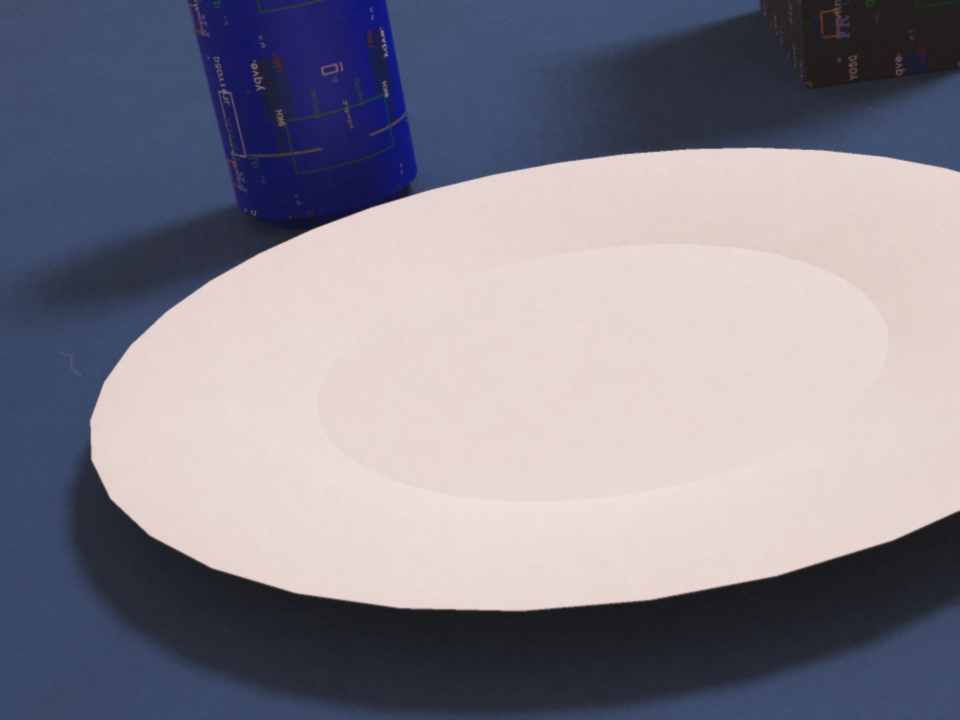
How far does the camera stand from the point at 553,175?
0.407 m

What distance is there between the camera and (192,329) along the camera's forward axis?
34.3 centimetres

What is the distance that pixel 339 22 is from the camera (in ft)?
1.356

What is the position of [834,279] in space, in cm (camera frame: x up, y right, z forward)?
(1.9, 8.6, 33.1)

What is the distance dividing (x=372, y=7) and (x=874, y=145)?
162 mm

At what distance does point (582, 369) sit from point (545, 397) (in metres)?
0.014

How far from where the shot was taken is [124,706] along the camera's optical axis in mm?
230

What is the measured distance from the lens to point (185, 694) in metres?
0.230

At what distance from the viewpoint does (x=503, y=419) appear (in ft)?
0.961

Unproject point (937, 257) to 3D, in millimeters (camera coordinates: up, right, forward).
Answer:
(24, 106, 318)

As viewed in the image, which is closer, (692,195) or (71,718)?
(71,718)

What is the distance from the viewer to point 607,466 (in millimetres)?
268

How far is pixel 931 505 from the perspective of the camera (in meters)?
0.220

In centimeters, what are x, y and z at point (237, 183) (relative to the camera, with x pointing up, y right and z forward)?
(5.7, -7.9, 44.4)

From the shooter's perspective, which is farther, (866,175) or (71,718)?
(866,175)

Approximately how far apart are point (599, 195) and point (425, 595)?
197 mm

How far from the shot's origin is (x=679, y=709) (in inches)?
8.17

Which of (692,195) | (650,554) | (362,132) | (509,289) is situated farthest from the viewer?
(362,132)

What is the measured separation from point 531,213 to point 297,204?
3.31 inches

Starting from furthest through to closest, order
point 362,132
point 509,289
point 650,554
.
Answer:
1. point 362,132
2. point 509,289
3. point 650,554

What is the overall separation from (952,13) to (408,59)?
0.260 m

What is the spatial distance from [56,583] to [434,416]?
0.085 metres

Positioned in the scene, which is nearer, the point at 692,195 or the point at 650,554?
the point at 650,554
